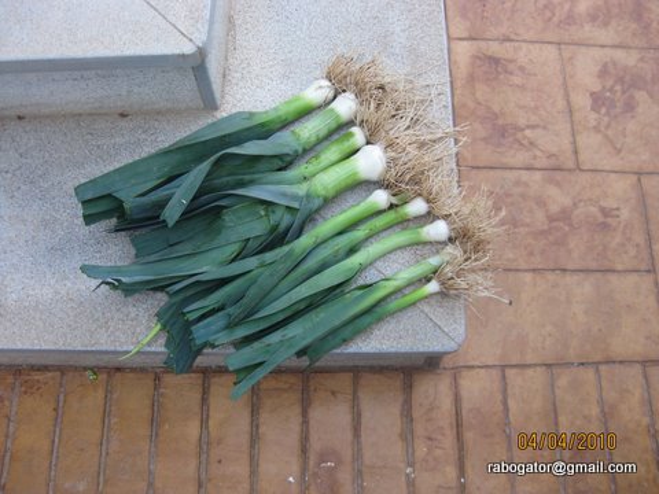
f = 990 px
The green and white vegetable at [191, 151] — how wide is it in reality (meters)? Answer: approximately 0.04 metres
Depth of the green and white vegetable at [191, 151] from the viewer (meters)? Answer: approximately 1.44 metres
